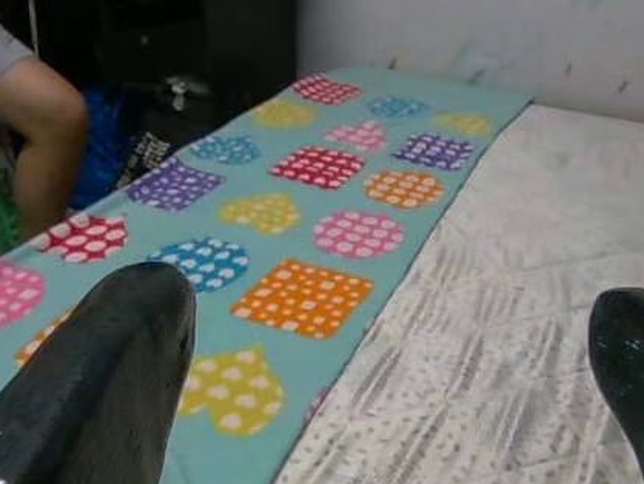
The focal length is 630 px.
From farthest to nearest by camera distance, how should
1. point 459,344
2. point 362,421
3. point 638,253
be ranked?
point 638,253
point 459,344
point 362,421

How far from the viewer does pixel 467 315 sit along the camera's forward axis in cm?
74.3

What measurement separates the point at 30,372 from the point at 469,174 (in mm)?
1052

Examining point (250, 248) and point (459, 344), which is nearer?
point (459, 344)

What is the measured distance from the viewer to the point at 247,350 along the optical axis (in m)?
0.689

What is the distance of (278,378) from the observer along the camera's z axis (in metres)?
0.652

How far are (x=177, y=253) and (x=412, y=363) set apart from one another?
0.367m

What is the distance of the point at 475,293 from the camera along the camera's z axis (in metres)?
0.780

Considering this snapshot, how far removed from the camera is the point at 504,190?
102.5cm

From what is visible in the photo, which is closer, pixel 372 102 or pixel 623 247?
pixel 623 247

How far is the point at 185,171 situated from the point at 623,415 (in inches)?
40.43

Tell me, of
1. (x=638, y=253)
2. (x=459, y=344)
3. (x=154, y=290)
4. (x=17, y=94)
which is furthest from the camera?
(x=17, y=94)

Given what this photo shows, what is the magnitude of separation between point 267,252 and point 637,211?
58.6 cm

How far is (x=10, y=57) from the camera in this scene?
46.66 inches

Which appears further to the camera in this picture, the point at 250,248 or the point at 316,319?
the point at 250,248

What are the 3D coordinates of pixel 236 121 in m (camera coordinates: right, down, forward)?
(-0.167, -0.236, 1.246)

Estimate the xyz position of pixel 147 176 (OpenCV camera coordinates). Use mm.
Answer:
(-288, -107, 1051)

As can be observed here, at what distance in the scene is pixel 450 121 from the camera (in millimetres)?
1270

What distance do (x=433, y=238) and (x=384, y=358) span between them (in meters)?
0.270

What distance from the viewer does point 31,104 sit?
1.177 metres

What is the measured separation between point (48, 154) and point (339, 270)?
28.38 inches

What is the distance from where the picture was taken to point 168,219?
93.7cm

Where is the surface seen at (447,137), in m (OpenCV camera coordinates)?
(0.242, -0.200, 1.203)
